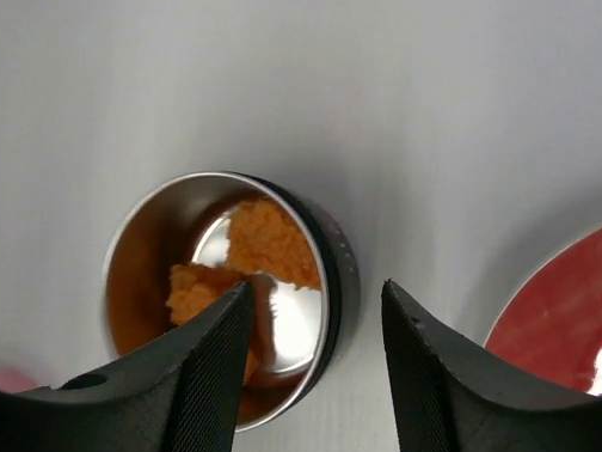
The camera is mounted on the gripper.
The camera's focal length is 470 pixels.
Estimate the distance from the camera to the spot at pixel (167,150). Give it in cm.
29.5

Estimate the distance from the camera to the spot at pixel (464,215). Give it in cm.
23.1

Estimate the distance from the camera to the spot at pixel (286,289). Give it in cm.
26.1

